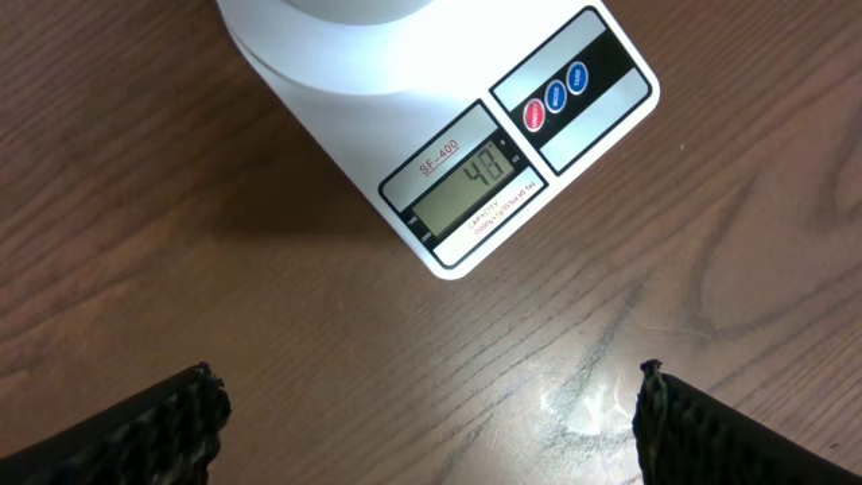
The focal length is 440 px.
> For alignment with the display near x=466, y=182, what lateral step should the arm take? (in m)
Right 0.016m.
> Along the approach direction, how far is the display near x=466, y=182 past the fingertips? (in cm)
About 13.7cm.
